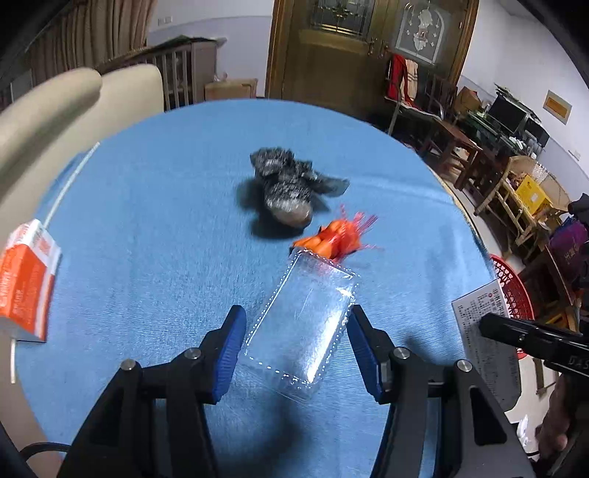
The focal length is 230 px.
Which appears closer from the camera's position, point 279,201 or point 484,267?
point 279,201

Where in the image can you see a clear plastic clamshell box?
[302, 324]

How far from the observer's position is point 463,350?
178mm

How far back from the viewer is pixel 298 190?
0.226 m

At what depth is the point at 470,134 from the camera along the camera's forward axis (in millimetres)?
1764

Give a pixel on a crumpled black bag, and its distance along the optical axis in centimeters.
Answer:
(287, 187), 22.1 centimeters

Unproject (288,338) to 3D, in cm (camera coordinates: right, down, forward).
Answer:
(-0.2, 4.1, 10.2)

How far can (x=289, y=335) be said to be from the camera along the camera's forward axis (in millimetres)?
103

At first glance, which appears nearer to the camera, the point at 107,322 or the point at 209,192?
the point at 107,322

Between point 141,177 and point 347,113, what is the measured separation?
8.597ft

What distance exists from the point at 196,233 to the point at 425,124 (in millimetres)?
2510

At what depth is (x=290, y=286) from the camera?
114 mm

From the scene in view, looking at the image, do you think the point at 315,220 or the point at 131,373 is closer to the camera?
the point at 131,373

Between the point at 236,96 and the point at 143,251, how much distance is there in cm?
209.7

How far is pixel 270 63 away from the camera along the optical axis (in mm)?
1718

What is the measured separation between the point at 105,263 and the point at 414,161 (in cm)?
57.3

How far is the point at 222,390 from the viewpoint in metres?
0.067

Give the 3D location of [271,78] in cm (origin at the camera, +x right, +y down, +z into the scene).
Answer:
(-23.2, -185.8, 187.5)

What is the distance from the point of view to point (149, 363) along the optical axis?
146 mm
